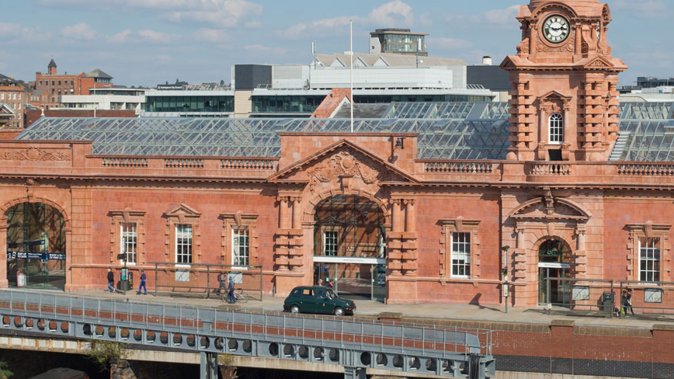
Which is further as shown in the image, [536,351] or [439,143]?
[439,143]

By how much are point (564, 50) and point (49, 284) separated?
103ft

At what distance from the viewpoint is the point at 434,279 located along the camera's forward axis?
66.0 meters

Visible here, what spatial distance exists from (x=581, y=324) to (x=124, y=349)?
19.9 meters

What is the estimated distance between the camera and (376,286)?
69.9 metres

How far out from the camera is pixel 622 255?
62733mm

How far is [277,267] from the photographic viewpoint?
69.0m

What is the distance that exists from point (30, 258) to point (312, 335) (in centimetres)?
3450

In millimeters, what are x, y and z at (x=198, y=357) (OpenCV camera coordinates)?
(-6027, 7324, 58689)

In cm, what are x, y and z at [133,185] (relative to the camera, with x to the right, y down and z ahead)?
(-1064, -21, 7144)

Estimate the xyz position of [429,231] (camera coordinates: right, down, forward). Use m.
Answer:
(4.56, 2.05, 66.38)

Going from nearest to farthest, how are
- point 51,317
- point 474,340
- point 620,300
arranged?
point 474,340 < point 51,317 < point 620,300

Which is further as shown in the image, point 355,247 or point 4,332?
point 355,247

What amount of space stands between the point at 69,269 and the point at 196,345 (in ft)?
85.5

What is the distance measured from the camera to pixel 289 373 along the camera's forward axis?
62738 millimetres

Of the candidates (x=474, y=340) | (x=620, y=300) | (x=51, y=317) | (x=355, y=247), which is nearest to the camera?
(x=474, y=340)

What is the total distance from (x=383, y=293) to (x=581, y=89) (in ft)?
48.2

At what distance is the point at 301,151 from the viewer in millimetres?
68109

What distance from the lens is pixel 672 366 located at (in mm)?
50813

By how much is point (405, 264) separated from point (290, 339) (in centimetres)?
2126

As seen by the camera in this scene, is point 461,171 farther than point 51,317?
Yes

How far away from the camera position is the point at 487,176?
64.9 metres

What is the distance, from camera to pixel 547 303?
64597 millimetres
